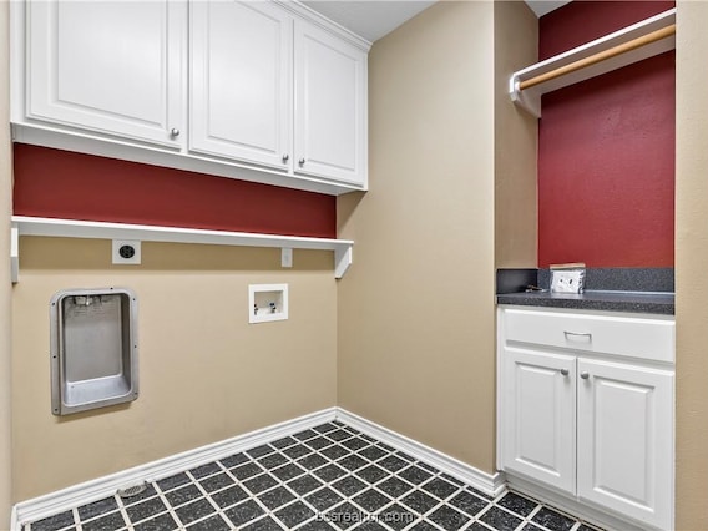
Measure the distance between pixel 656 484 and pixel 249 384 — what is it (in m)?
1.87

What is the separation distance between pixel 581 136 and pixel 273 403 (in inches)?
87.2

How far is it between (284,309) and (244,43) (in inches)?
55.9

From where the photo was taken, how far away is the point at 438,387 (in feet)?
6.60

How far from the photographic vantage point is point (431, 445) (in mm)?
2025

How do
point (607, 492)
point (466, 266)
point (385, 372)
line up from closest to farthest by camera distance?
point (607, 492) < point (466, 266) < point (385, 372)

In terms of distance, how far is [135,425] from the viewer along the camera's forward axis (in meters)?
1.85

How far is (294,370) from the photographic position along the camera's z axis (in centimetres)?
243

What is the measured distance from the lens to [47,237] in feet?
5.42

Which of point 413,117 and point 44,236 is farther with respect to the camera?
point 413,117

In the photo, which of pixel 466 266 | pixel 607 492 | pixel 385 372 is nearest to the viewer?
pixel 607 492

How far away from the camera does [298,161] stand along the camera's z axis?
2.07m

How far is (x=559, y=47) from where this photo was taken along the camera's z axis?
80.0 inches

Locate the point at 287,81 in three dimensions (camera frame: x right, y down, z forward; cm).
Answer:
(-34, -94, 202)

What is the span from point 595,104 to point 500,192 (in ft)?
2.26

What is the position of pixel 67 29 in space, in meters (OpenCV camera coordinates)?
(-1.02, -0.84, 1.43)

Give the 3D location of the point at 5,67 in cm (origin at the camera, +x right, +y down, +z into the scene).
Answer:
(-105, -60, 122)

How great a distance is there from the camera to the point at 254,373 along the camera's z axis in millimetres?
2256

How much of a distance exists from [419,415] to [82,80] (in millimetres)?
2105

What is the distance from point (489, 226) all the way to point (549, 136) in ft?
2.37

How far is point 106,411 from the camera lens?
178 cm

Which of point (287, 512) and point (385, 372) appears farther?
point (385, 372)

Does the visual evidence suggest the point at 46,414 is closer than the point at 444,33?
Yes
